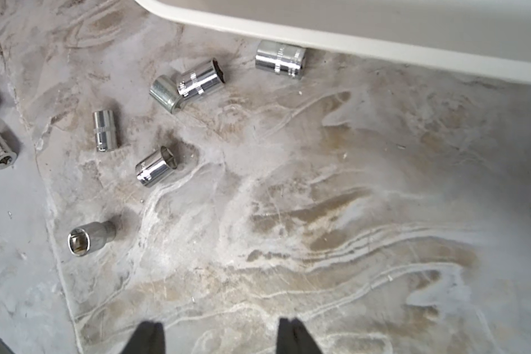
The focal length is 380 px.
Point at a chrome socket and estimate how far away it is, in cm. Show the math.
Position in the image: (153, 169)
Endpoints: (137, 179), (173, 154)
Size in pixels = sqrt((173 - 137)^2 + (179 - 154)^2) = 44 px
Physical size: about 2.5 cm
Distance = focal length * physical size / size in pixels = 380 * 2.5 / 44 = 21.6 cm
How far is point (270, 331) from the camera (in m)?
0.213
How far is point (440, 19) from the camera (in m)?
0.187
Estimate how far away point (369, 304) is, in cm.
19.6
